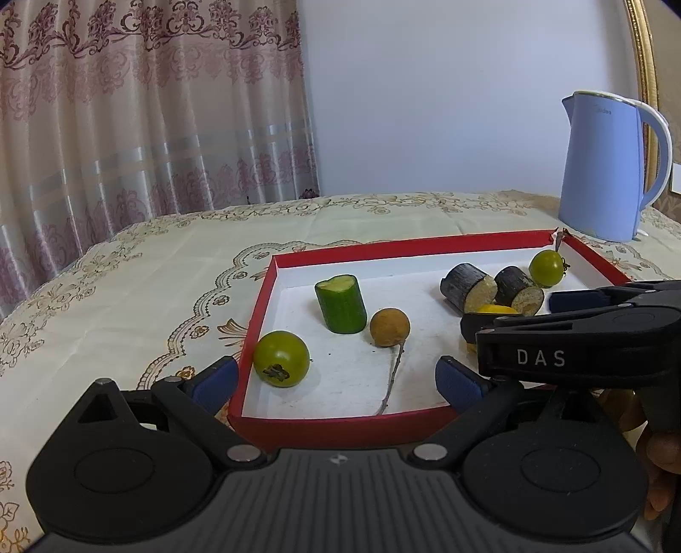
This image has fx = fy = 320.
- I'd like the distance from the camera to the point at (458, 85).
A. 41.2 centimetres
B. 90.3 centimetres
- B.
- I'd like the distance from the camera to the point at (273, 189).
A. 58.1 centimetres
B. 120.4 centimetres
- B.
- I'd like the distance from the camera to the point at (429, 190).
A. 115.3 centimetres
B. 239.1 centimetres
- A.
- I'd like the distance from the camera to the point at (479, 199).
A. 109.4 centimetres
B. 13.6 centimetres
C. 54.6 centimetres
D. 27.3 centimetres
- C.
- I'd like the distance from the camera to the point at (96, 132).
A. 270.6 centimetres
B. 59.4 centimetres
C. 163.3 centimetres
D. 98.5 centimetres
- B.
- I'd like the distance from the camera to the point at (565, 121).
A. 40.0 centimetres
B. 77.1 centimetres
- B.
